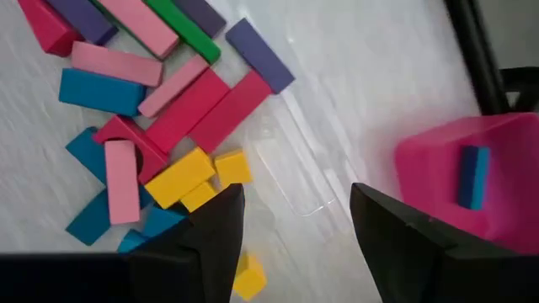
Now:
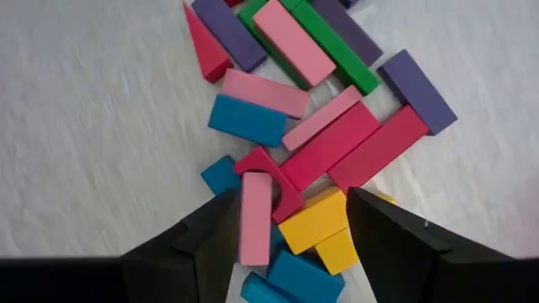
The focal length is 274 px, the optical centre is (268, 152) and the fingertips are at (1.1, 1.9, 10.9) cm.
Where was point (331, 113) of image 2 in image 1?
[182, 80]
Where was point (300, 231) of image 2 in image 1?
[165, 189]
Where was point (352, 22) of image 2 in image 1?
out of view
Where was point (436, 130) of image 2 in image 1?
[278, 90]
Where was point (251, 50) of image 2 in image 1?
[96, 22]
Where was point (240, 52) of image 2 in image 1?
[83, 24]
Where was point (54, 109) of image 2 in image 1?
out of view
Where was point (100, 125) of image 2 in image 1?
out of view
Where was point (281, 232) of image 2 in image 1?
[148, 191]
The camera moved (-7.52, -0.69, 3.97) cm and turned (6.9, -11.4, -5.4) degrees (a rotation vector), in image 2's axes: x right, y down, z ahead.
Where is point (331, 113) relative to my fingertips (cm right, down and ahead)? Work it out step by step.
In image 1: (182, 80)
Lens distortion: small
Corrected for the turn = (182, 80) rotated by (-6.9, 11.4, 5.4) degrees = (246, 112)
Parallax in x = 246 - 331 = -85 px
Pixels from centre = 246 - 268 = -22 px
Depth = (focal length * move right - pixels from centre * move ahead) / parallax = (274 * (-7.52) - (-22) * 3.97) / (-85) = (-2060.48 - (-87.34)) / (-85) = -1973.14 / (-85) = 23.2 cm
Right of the camera = (x - centre x) * depth / focal length = (331 - 268) * 23.2 / 274 = 5.3 cm
Down from the camera = (y - centre y) * depth / focal length = (113 - 152) * 23.2 / 274 = -3.3 cm
From the fingertips = (right, down, depth) - fingertips = (5.3, -3.3, 23.2) - (1.1, 1.9, 10.9) = (4.2, -5.2, 12.3) cm
If I closed now, would that point be between the fingertips? no
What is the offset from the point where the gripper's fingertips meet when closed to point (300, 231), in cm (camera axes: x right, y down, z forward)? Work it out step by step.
In image 1: (165, 189)
Lens distortion: small
Corrected for the turn = (165, 189) rotated by (-6.9, 11.4, 5.4) degrees = (218, 213)
Parallax in x = 218 - 300 = -82 px
Pixels from centre = 218 - 268 = -50 px
Depth = (focal length * move right - pixels from centre * move ahead) / parallax = (274 * (-7.52) - (-50) * 3.97) / (-82) = (-2060.48 - (-198.5)) / (-82) = -1861.98 / (-82) = 22.7 cm
Right of the camera = (x - centre x) * depth / focal length = (300 - 268) * 22.7 / 274 = 2.7 cm
Down from the camera = (y - centre y) * depth / focal length = (231 - 152) * 22.7 / 274 = 6.5 cm
From the fingertips = (right, down, depth) - fingertips = (2.7, 6.5, 22.7) - (1.1, 1.9, 10.9) = (1.6, 4.6, 11.8) cm
If I closed now, would that point be between the fingertips? no
